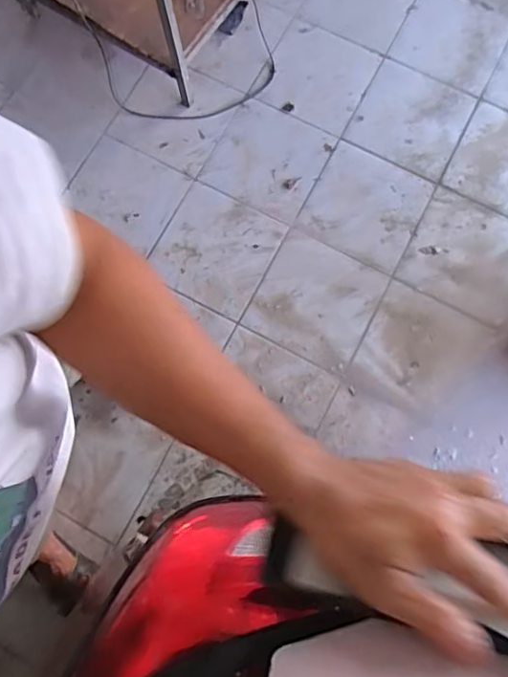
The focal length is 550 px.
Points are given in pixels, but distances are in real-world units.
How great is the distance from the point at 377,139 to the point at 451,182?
23.7cm

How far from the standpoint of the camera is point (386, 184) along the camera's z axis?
148.7 centimetres

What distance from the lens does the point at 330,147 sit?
149.5 cm

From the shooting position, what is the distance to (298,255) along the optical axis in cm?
145.2

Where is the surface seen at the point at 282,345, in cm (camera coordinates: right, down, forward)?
(7.7, 0.9, 143.7)

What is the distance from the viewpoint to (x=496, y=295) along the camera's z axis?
1425 millimetres

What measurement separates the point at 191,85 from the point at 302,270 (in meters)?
0.625

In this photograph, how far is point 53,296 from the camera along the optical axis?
33.5cm

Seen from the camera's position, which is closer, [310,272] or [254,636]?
[254,636]

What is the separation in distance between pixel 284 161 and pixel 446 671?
133.5 cm

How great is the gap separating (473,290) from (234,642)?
1.225 metres

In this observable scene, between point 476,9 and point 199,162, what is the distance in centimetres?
94.8

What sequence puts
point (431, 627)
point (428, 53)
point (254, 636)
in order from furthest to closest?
point (428, 53) > point (254, 636) > point (431, 627)

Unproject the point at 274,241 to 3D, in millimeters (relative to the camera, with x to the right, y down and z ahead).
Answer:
(56, -267, 1458)

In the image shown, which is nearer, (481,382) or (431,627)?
(431,627)

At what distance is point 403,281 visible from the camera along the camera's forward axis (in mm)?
1435

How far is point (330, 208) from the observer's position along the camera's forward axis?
57.83 inches

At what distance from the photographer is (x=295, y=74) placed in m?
1.522

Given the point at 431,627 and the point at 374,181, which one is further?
the point at 374,181

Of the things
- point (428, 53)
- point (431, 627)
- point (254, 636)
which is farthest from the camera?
point (428, 53)

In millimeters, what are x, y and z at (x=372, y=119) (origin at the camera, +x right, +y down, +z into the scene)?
(342, -634, 1515)

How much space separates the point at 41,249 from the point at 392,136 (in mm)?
1409

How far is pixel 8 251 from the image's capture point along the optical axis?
26.8 cm
